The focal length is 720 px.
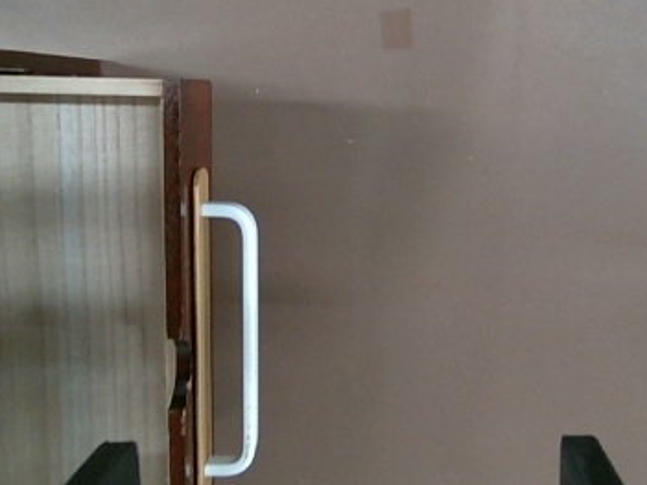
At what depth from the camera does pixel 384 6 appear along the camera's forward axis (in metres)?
0.54

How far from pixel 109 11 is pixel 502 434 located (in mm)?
468

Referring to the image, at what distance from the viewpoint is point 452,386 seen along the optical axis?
1.983 feet

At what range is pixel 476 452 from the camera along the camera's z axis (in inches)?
24.29

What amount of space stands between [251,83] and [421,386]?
285 millimetres

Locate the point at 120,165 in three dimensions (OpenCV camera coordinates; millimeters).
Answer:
(-116, -46, 425)

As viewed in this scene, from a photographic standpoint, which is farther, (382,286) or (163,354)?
(382,286)

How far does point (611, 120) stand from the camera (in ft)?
1.78

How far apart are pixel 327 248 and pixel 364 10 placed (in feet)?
0.62

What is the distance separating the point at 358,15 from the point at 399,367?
289mm

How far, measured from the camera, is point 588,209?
560 mm

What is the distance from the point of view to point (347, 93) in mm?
553

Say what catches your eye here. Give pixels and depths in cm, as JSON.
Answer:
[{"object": "handle", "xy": [251, 336], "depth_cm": 43.7}]

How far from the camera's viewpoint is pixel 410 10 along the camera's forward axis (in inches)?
21.05

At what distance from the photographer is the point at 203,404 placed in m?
0.44

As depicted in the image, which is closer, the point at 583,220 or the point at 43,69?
the point at 43,69

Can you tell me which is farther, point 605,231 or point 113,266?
point 605,231

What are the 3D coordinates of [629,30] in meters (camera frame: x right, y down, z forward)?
(0.238, -0.165, 0.525)
